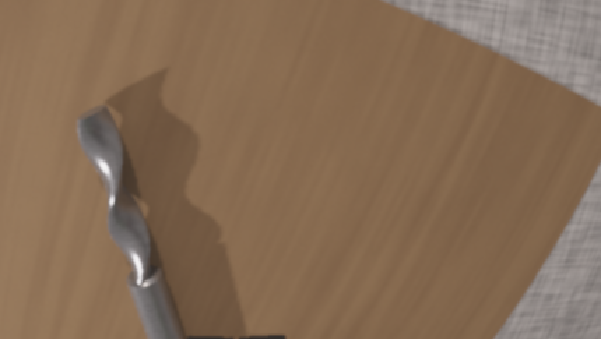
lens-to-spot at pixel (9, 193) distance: 14.8 centimeters
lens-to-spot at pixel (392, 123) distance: 15.6 centimeters
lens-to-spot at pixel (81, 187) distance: 15.1 centimeters
